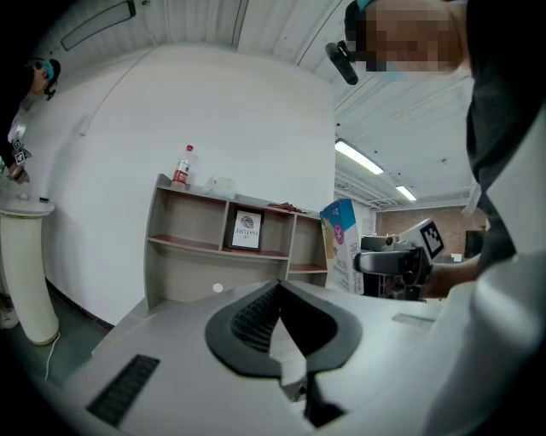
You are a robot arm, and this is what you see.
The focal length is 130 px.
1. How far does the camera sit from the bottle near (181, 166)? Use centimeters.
49.6 cm.
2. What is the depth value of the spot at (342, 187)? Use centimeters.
376.0 cm.
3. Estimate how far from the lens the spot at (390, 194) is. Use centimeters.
333.5 cm.
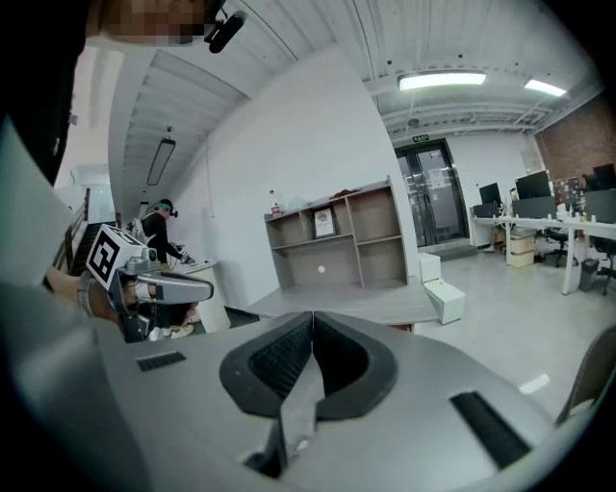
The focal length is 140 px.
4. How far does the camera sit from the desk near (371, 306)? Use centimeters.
61.7 cm.
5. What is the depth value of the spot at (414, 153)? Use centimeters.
265.8 cm.
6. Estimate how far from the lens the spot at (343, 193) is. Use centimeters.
82.8 cm.
